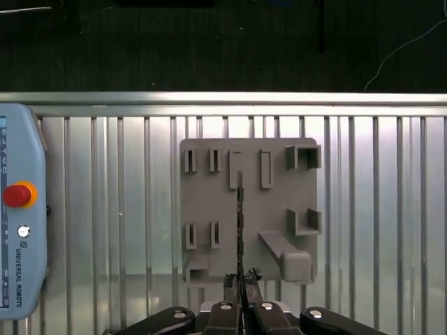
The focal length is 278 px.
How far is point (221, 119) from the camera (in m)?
0.421
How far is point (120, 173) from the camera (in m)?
0.414
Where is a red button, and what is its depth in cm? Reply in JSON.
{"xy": [16, 196], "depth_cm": 34.8}
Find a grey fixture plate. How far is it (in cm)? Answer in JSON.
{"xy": [279, 196], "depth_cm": 41.8}
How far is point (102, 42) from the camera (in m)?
1.225
